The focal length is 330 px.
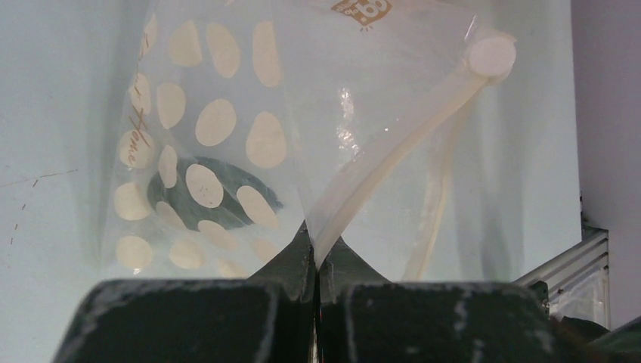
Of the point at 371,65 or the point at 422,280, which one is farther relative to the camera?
the point at 422,280

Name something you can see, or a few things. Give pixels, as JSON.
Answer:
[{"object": "clear dotted zip-top bag", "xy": [227, 136]}, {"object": "whitish zipper", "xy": [393, 151]}]

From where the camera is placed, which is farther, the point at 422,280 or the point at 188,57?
the point at 422,280

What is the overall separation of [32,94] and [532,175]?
24.38 inches

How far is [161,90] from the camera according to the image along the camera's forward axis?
0.901 feet

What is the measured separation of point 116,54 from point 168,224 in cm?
14.7

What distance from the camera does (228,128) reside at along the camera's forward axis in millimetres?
299

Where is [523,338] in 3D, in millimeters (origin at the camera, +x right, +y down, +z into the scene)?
(19, 15, 31)

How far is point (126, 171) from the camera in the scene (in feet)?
0.881

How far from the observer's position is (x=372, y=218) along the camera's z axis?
15.19 inches

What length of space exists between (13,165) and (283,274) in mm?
269

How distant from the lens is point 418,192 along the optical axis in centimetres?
41.7

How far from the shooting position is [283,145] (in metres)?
0.321

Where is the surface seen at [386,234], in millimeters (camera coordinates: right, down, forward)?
(78, 63, 397)

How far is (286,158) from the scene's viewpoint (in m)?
0.324

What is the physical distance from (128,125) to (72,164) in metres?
0.051

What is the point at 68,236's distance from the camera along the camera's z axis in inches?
10.07

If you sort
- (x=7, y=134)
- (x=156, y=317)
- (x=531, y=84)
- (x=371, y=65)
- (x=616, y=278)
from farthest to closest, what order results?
1. (x=616, y=278)
2. (x=531, y=84)
3. (x=371, y=65)
4. (x=7, y=134)
5. (x=156, y=317)
